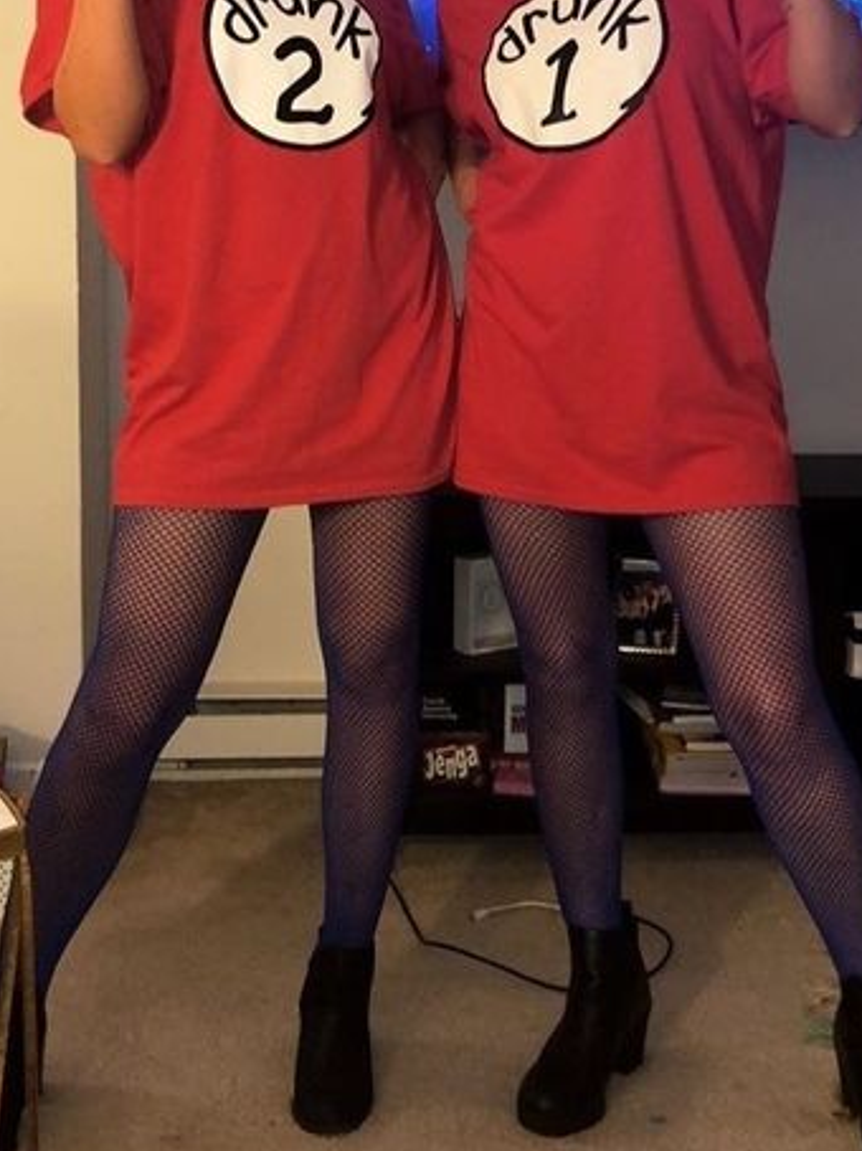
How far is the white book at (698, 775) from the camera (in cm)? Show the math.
Edges: (658, 782), (747, 782)
Real span ≈ 12.0 cm
Span in pixels = 747 - 658 = 89 px
Focal length ≈ 1690 px
Depth = focal length × real span / span in pixels = 1690 × 12.0 / 89 = 227.9 cm
